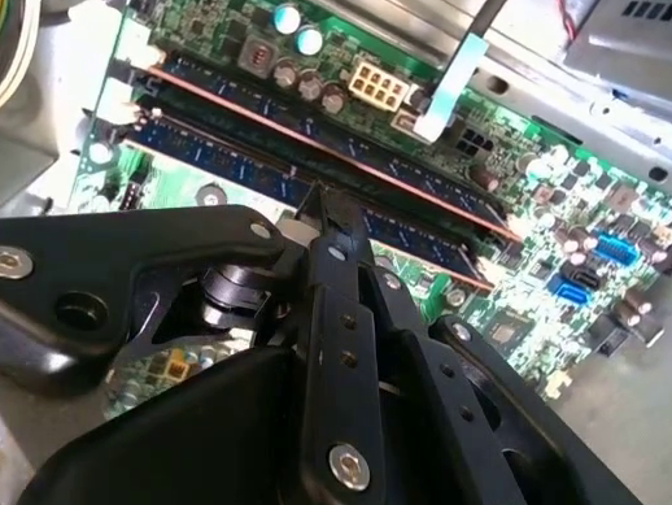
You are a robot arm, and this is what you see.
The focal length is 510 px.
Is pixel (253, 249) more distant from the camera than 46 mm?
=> yes
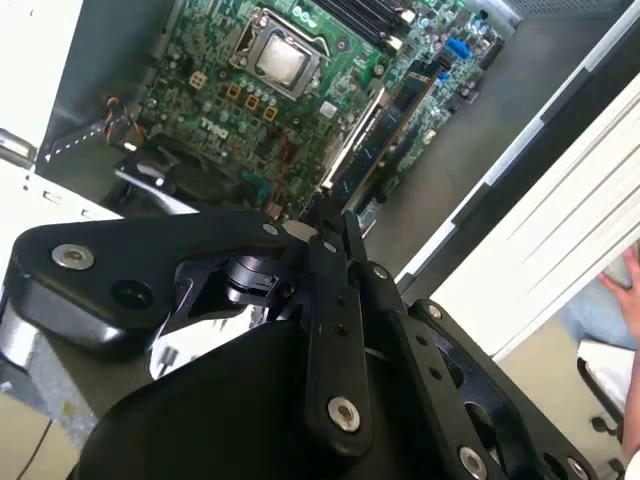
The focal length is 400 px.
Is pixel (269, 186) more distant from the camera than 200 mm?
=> yes
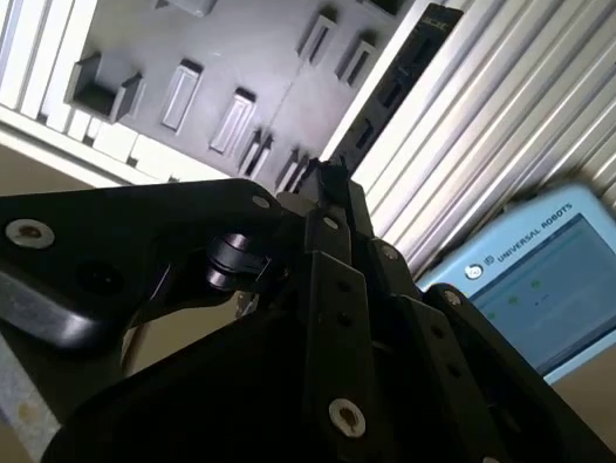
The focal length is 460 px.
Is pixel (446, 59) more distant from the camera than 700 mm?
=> no
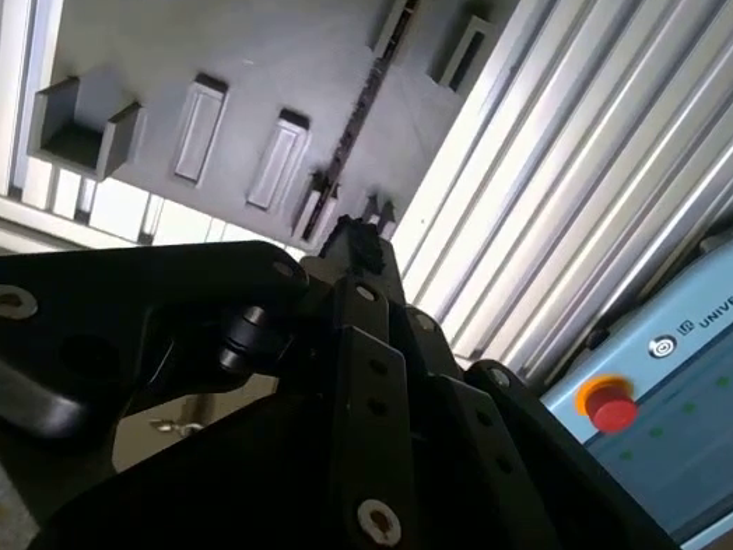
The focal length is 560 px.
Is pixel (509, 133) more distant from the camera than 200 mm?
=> yes
